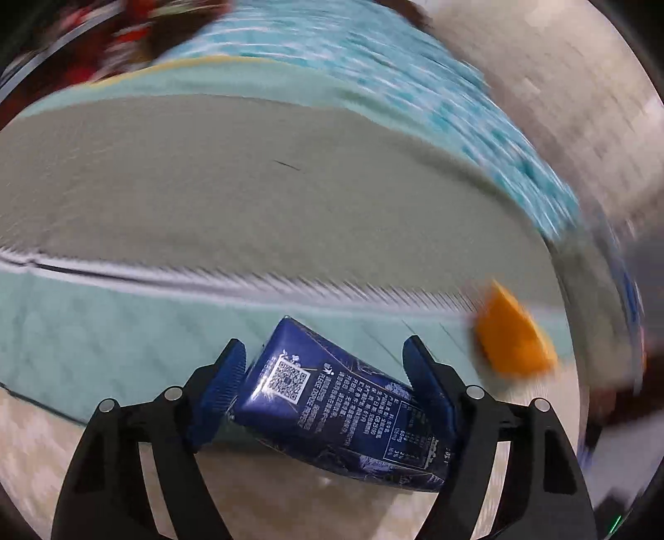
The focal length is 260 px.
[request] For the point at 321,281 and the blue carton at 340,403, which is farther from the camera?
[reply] I'd go with the point at 321,281.
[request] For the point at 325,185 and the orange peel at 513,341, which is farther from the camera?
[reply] I'd go with the point at 325,185.
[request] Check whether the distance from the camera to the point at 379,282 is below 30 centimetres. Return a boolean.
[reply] True
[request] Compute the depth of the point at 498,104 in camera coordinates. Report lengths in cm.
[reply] It's about 99.2 centimetres away.
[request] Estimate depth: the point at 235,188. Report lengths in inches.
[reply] 6.4 inches.
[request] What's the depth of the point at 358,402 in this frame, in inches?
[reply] It's 3.7 inches away.
